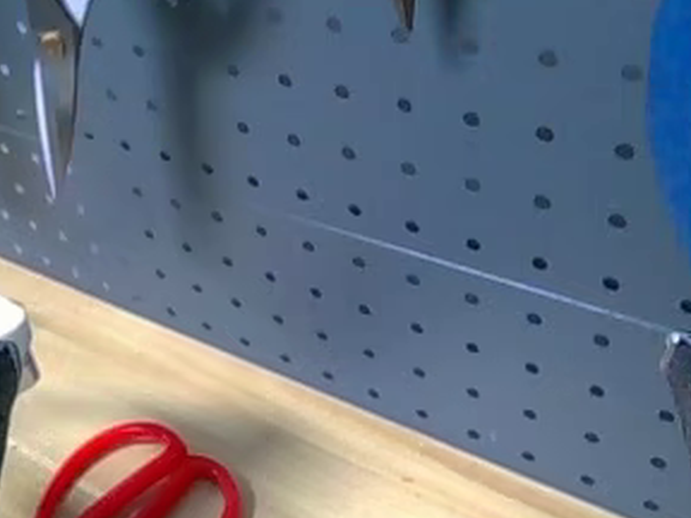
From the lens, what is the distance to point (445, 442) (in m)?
0.408

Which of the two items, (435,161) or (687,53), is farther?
(435,161)

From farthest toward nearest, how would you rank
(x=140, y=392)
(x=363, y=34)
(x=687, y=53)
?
(x=140, y=392), (x=363, y=34), (x=687, y=53)

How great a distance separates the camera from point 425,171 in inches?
13.00

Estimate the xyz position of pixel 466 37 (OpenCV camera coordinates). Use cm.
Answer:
(3.6, -6.6, 29.0)

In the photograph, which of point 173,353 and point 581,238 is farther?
point 173,353

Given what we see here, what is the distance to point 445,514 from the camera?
38.0 cm

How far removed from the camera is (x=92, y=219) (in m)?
0.471

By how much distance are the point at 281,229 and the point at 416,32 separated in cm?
12.0

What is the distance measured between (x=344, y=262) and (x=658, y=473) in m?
0.141

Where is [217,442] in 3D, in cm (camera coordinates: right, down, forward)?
(-5.8, 8.4, 42.4)

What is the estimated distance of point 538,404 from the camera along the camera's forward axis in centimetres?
36.5

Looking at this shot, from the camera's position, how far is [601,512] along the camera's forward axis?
1.229ft

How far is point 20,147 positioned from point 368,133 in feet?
0.726

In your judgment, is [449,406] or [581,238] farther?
[449,406]

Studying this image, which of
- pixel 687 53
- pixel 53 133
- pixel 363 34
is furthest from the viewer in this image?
pixel 53 133

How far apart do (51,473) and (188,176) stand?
150mm

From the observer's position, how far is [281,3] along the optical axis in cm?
32.2

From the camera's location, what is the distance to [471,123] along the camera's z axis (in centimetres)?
30.9

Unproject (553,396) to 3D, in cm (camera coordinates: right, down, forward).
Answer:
(7.7, 5.2, 35.9)

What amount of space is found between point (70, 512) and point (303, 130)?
195 millimetres

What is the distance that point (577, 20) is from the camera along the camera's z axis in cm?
26.9

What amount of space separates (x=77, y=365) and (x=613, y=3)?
0.321 m
